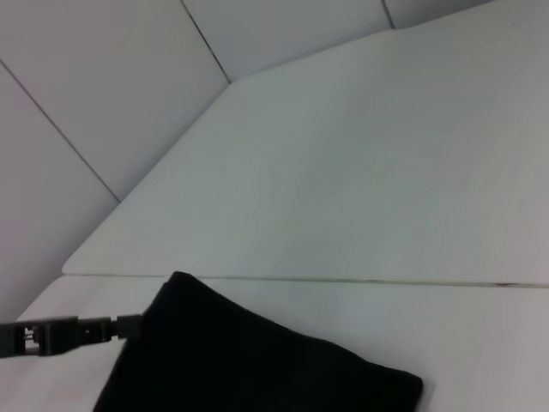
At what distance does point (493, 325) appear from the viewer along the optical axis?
376 mm

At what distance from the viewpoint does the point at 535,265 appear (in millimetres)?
399

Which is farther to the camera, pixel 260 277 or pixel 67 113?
pixel 67 113

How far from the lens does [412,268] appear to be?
0.461 meters

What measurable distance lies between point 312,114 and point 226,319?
1.377 feet

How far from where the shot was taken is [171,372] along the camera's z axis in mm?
504

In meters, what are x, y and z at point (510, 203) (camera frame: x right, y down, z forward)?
(0.204, -0.004, 0.463)

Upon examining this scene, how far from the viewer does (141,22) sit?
1032mm

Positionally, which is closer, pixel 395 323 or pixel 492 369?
pixel 492 369

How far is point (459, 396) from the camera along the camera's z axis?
349 millimetres

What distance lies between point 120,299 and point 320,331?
33.1 cm

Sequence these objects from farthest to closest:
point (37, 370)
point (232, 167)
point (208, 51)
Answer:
point (208, 51) → point (232, 167) → point (37, 370)

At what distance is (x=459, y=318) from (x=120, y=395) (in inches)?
13.04

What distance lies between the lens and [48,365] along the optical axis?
64.3 centimetres

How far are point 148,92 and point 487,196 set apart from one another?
2.472 ft

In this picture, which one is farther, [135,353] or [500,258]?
[135,353]

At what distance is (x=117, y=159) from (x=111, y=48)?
0.207m

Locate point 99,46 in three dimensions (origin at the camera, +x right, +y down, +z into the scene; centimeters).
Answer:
(-33.2, -29.7, 96.5)

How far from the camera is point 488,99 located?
61.2 centimetres

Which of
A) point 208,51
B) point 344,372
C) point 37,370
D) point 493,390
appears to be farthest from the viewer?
point 208,51

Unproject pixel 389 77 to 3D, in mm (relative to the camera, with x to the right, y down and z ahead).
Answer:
(168, -199, 799)

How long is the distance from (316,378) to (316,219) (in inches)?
8.68

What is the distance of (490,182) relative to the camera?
0.498 m
